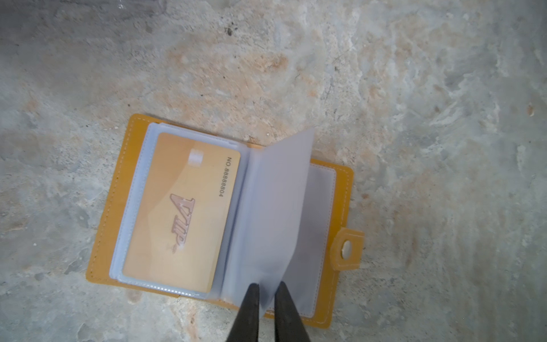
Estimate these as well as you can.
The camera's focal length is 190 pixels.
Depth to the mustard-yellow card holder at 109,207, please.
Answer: 12.7 cm.
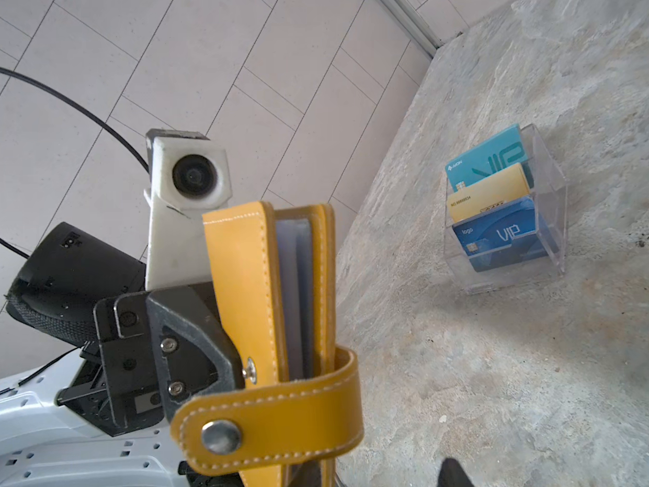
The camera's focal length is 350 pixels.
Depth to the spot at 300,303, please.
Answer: 10.6 cm.
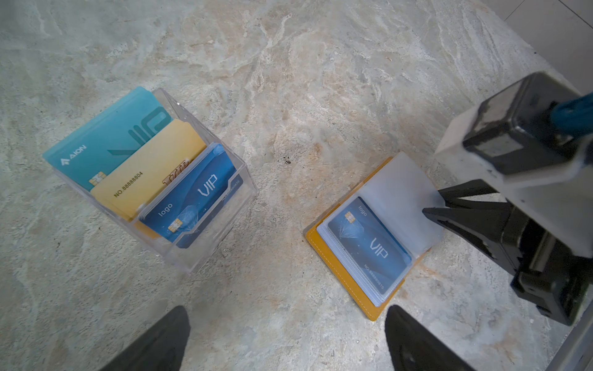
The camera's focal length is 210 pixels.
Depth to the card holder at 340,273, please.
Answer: 21.6 cm.
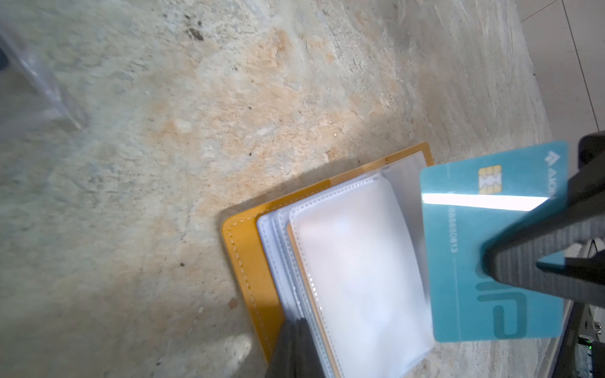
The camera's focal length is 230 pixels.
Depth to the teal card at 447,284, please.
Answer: 10.7 cm.
